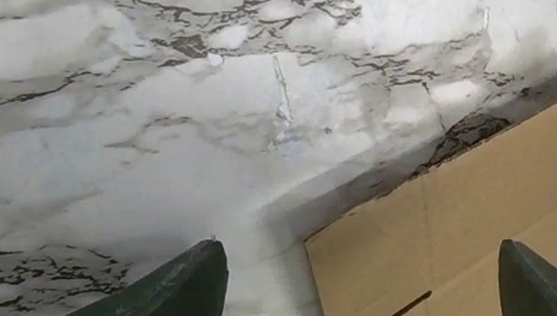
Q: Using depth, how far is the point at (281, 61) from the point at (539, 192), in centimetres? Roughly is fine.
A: 11
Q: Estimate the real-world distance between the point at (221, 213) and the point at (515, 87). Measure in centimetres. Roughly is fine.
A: 11
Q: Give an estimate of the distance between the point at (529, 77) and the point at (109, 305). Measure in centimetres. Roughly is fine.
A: 16
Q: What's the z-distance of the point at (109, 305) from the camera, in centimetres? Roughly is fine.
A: 11
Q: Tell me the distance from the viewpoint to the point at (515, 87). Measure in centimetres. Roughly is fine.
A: 20
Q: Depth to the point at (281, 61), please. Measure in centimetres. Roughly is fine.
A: 16
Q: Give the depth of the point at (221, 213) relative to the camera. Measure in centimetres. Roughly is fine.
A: 16
